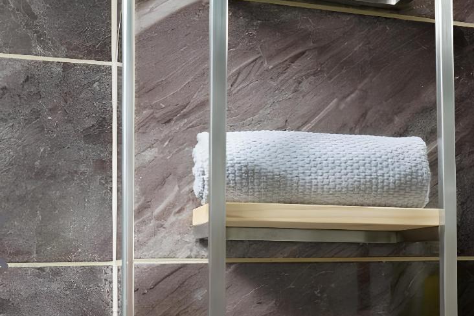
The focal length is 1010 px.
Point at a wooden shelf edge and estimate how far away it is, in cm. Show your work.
Pixel: (321, 217)
Edges: (193, 215), (441, 219)
Span in pixels = √((441 - 193)² + (219 - 215)²) = 248 px
Real span ≈ 38.9 cm
Depth = focal length · real span / span in pixels = 1010 · 38.9 / 248 = 158.4 cm
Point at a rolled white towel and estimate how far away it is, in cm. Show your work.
Pixel: (320, 169)
Edges: (193, 164), (428, 173)
Span in pixels = √((428 - 193)² + (173 - 164)²) = 235 px
Real span ≈ 36.9 cm
Depth = focal length · real span / span in pixels = 1010 · 36.9 / 235 = 158.6 cm
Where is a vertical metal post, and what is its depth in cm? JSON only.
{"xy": [445, 240], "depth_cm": 161.5}
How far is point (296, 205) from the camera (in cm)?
155.4
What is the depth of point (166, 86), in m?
1.691
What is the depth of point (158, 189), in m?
1.682
